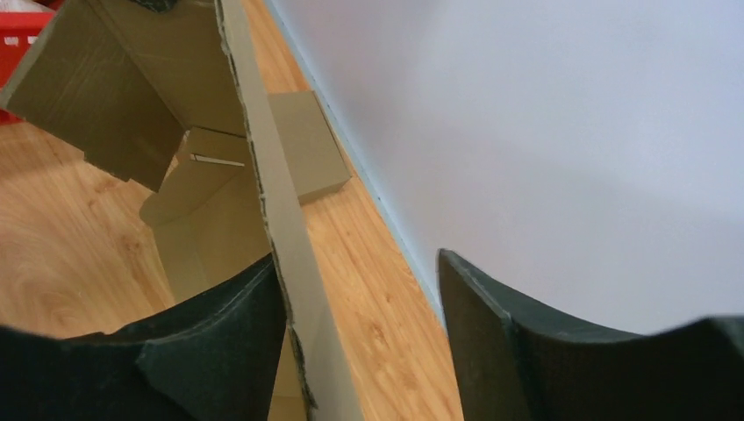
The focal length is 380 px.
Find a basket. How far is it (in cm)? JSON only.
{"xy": [22, 25], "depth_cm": 30.4}
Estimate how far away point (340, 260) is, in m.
0.70
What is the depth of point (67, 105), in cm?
18.0
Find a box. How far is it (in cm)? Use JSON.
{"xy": [135, 76], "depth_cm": 21.4}
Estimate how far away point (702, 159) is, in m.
0.45
